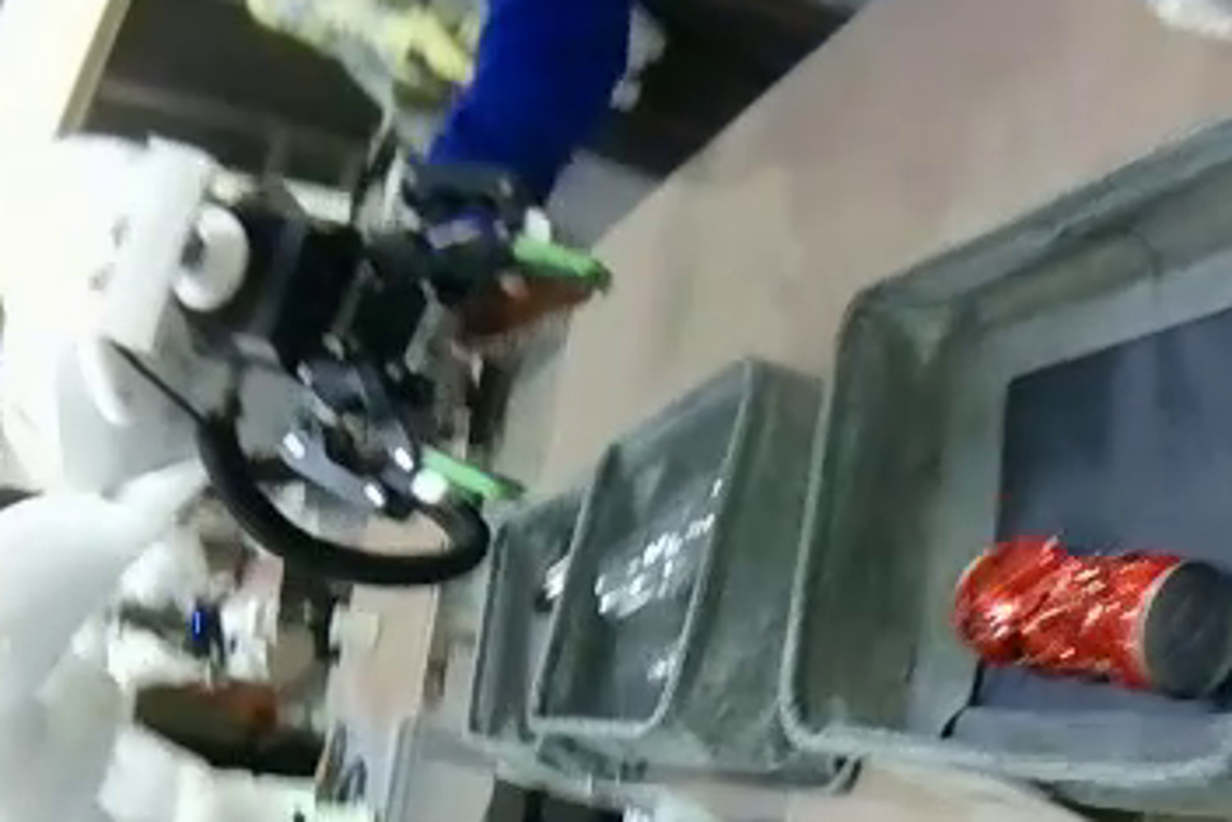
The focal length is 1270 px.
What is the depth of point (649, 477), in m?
0.926
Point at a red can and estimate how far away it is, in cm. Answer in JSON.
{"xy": [1146, 624], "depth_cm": 41.8}
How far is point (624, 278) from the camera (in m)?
1.248
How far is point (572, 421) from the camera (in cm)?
131.3
